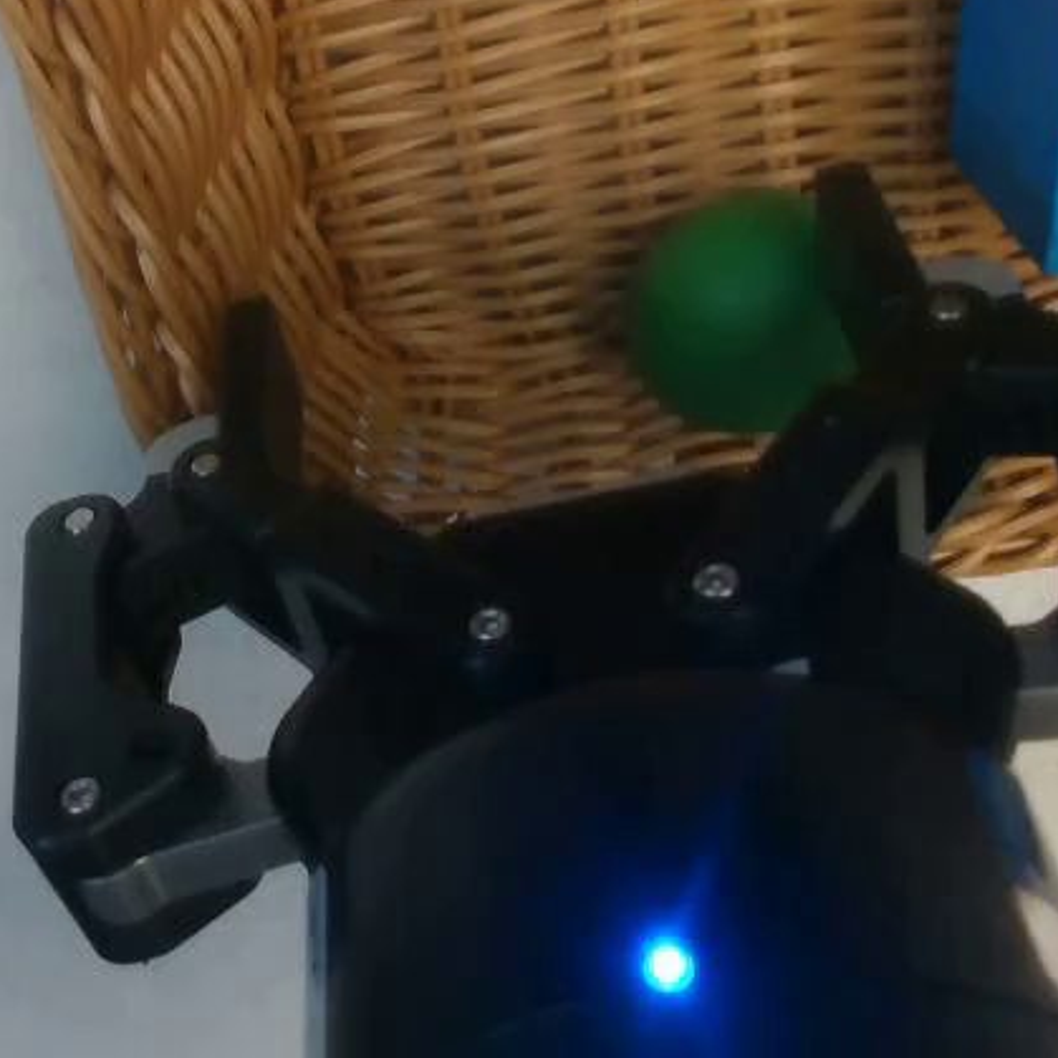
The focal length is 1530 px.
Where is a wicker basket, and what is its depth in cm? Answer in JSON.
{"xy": [397, 92], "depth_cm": 27.2}
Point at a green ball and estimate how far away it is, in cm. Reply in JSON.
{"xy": [736, 324], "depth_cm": 25.6}
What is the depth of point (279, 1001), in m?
0.423
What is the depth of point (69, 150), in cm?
22.8
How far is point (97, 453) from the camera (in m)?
0.332
